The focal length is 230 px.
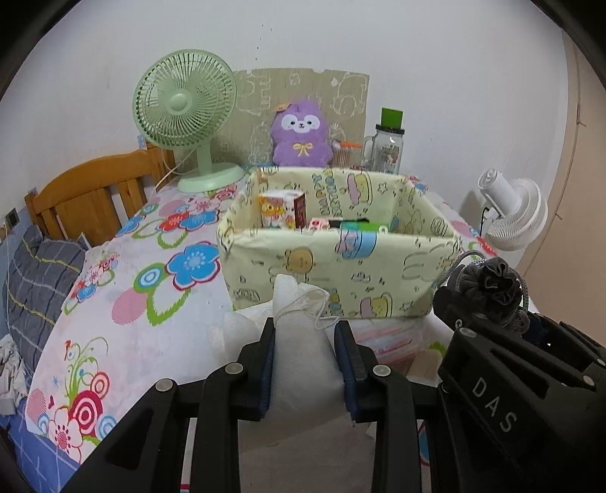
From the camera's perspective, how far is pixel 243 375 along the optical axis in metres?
0.072

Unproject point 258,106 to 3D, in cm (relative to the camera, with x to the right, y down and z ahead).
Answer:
(-12.5, -42.4, 51.1)

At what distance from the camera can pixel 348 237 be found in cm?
15.4

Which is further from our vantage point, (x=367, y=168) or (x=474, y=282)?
(x=367, y=168)

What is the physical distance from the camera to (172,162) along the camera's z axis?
1.840 feet

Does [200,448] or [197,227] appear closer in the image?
[200,448]

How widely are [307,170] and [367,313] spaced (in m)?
0.180

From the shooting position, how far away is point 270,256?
0.530ft

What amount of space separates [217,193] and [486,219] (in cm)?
80.3

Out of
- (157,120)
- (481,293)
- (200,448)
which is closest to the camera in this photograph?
(200,448)

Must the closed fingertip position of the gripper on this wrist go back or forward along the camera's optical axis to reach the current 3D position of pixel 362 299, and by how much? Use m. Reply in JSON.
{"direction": "forward", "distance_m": 0.064}

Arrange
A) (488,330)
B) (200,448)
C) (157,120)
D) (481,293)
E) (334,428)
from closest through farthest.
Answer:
(200,448) → (488,330) → (481,293) → (334,428) → (157,120)

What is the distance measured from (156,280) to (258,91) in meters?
0.532

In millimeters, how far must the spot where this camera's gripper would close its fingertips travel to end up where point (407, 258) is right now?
93

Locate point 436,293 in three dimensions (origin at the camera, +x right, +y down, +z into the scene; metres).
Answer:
(0.082, 0.018, 0.128)

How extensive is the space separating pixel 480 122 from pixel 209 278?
91.6 centimetres

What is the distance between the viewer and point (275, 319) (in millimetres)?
112

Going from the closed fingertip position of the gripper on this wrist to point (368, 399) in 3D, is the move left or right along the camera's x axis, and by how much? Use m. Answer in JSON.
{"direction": "right", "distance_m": 0.021}

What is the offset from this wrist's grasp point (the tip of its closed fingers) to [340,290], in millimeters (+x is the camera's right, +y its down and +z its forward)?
(29, -14, 56)

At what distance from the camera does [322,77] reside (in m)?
0.466

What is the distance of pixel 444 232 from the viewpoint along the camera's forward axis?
0.589 feet

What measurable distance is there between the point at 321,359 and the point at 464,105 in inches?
33.64

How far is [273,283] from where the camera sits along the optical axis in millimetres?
181

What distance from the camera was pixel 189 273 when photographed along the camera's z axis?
266 millimetres

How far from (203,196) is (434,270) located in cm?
45.0

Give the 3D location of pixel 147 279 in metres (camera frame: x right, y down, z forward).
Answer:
(-0.207, 0.019, 0.255)
